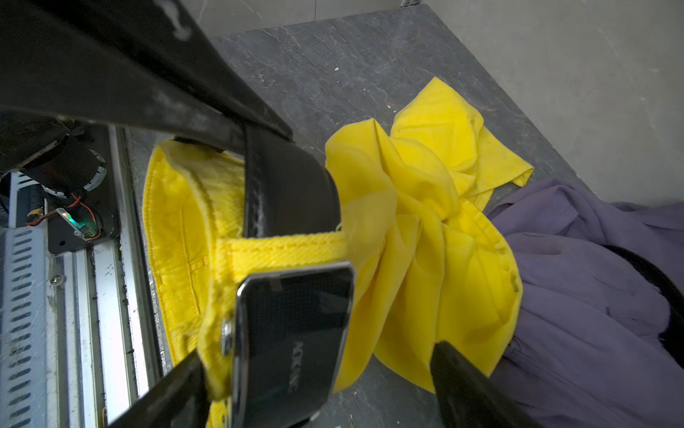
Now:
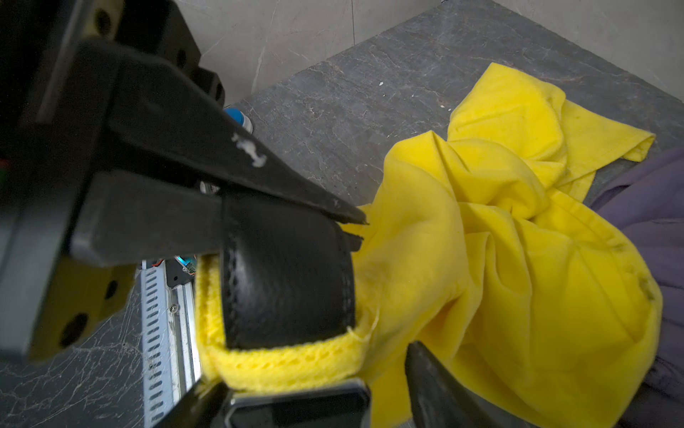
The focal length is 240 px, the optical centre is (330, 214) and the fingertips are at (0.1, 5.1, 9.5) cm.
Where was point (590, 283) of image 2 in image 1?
[480, 276]
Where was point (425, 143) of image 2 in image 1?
[367, 129]
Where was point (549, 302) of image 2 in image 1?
[454, 289]
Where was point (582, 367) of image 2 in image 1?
[468, 340]
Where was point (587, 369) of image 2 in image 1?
[471, 342]
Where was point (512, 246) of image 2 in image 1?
[434, 238]
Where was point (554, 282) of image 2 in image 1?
[459, 273]
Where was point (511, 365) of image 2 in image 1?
[421, 336]
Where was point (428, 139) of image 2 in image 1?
[369, 127]
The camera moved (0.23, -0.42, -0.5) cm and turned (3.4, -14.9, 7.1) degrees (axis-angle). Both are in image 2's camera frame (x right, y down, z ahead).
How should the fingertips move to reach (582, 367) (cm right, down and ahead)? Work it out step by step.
Match in image 1: (468, 340)
Lens distortion: small, but non-square pixels can throw off triangulation
Depth by eye ≈ 19.9 cm
Right of the camera ≈ 21.1 cm
Down from the camera ≈ 11.8 cm
Offset = (right, down, depth) - fingertips = (21.1, 11.8, 19.9) - (0.1, 5.1, 9.5) = (21.0, 6.7, 10.4) cm
Between the fingers? no
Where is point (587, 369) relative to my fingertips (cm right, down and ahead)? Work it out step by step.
Match in image 1: (471, 342)
Lens distortion: small, but non-square pixels can throw off triangulation
Depth by eye ≈ 19.7 cm
Right of the camera ≈ 21.3 cm
Down from the camera ≈ 11.9 cm
Offset = (right, down, depth) - fingertips = (21.3, 11.9, 19.7) - (0.1, 5.1, 9.5) = (21.2, 6.8, 10.2) cm
Between the fingers? no
